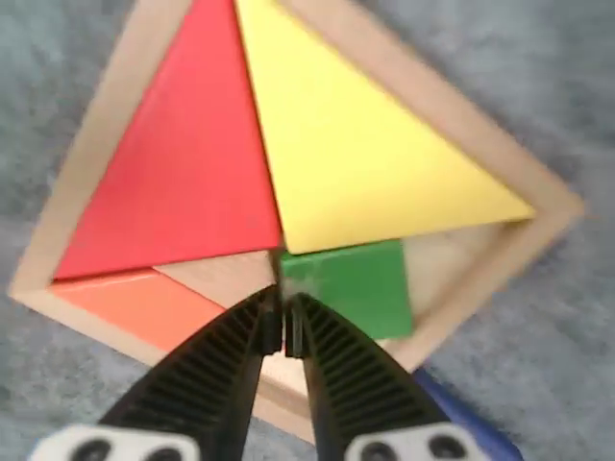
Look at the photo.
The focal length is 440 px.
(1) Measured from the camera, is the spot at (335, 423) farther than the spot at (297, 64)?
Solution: no
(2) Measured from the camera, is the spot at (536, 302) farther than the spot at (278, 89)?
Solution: yes
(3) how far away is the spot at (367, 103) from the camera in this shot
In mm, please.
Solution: 112 mm
